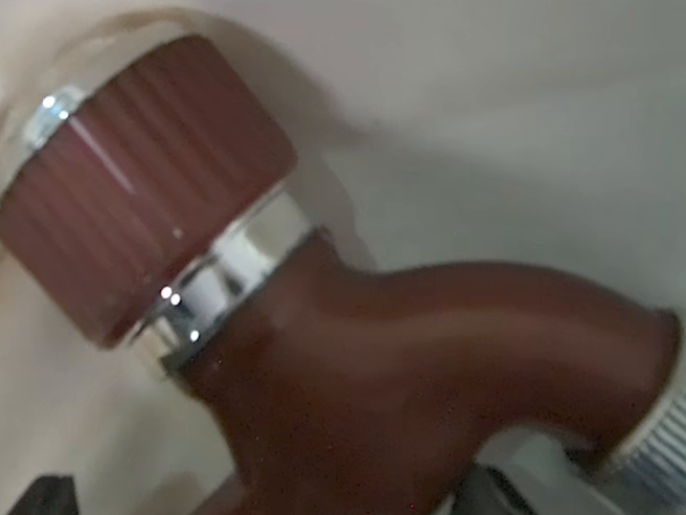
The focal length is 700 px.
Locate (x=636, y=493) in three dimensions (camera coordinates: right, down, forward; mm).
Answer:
(33, 24, 94)

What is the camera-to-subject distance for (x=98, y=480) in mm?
127

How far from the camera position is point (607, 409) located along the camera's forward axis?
0.298 feet

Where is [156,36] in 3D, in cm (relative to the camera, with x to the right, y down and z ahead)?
(-2.3, -2.5, 8.1)

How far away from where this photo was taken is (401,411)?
0.09m

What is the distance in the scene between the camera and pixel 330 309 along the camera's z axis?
0.285 ft

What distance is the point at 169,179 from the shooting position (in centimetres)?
8.0

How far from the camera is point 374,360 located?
88 mm

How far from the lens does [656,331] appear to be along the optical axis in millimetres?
92

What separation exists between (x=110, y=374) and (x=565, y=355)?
0.246ft

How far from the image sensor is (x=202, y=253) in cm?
8.2

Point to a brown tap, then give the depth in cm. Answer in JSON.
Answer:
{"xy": [350, 372], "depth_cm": 8.8}
